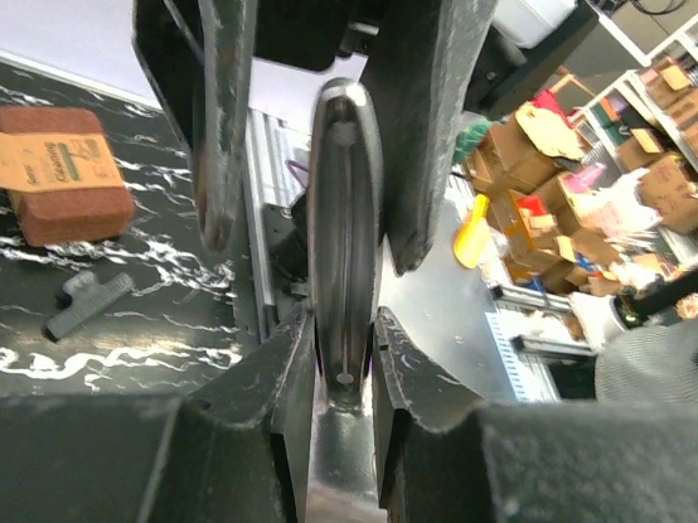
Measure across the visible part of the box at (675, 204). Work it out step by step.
Physical span ≈ 54.2 cm
Endpoints: (651, 165), (691, 230)
Apparent span = √((691 − 651)² + (230 − 165)²) = 76 px
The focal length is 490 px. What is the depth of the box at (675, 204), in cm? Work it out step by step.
Depth = focal length × physical span / apparent span = 490 × 54.2 / 76 = 349.4 cm
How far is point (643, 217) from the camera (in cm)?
237.6
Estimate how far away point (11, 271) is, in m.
0.48
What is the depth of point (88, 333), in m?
0.49
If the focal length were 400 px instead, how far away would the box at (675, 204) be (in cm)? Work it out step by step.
Depth = focal length × physical span / apparent span = 400 × 54.2 / 76 = 285.3 cm
